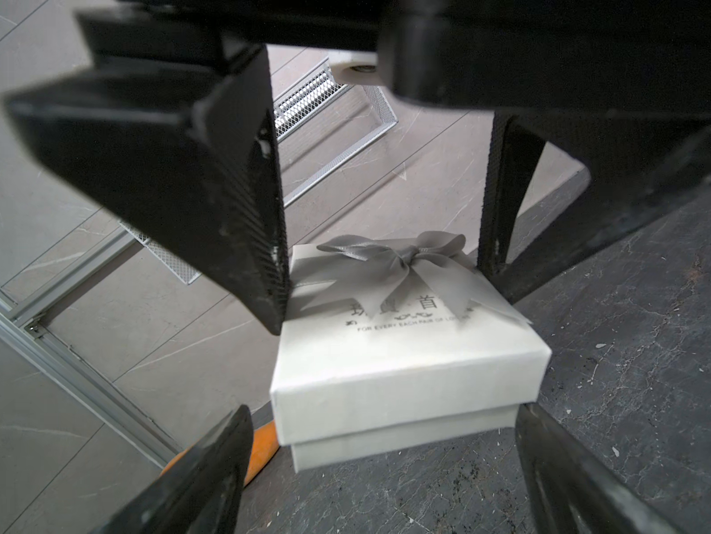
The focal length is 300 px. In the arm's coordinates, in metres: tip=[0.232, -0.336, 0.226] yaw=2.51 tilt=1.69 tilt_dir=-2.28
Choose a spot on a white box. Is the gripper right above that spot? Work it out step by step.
White box: at (402, 370)
Spot straight below the gripper: (384, 424)
Gap right in the picture ≈ 0.018 m
Gap up in the picture ≈ -0.010 m, after correcting for the viewing angle (in raw pixels, the point is above the landing spot)
Picture right, in the arm's axes = (cos(yaw), sin(yaw)) = (cos(2.51), sin(2.51)) = (-0.807, 0.590)
Picture up, in the arm's axes = (-sin(yaw), cos(yaw)) = (-0.590, -0.807)
Move = gap right · picture right + gap up · picture up = 0.018 · (-0.807, 0.590) + (-0.010) · (-0.590, -0.807) = (-0.009, 0.019) m
Target = tip + move = (0.232, -0.336) + (-0.009, 0.019) = (0.223, -0.317) m
Distance to move = √((-0.009)² + 0.019²) = 0.021 m
Lined up (within 0.02 m)? 0.021 ≥ 0.02, so no
